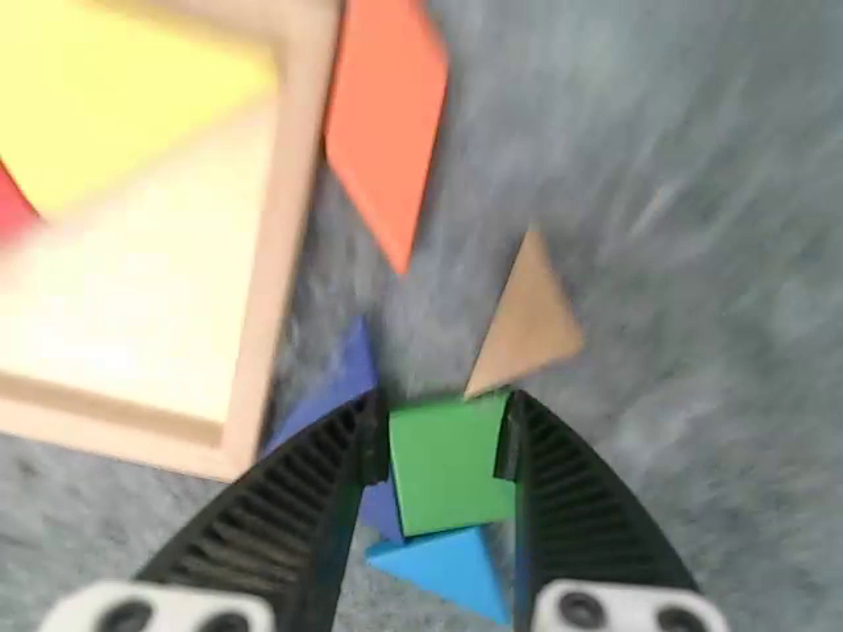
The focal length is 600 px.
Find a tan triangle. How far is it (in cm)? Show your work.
Position in the image: (530, 323)
Edge pixels: (496, 310), (583, 344)
Apparent size = √((583 - 496)² + (344 - 310)²) = 93 px
Actual size ≈ 2.4 cm
Distance from the camera = focal length × actual size / apparent size = 600 × 2.4 / 93 = 15.5 cm
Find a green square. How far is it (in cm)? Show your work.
Position in the image: (448, 464)
Edge pixels: (446, 400), (466, 527)
Apparent size = √((466 - 446)² + (527 - 400)²) = 129 px
Actual size ≈ 3.7 cm
Distance from the camera = focal length × actual size / apparent size = 600 × 3.7 / 129 = 17.2 cm
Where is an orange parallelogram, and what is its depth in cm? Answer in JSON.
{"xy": [385, 125], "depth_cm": 14.2}
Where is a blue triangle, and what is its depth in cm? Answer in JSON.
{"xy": [448, 570], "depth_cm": 16.8}
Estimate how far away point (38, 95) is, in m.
0.140
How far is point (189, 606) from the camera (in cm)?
7.2
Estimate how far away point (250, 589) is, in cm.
7.7
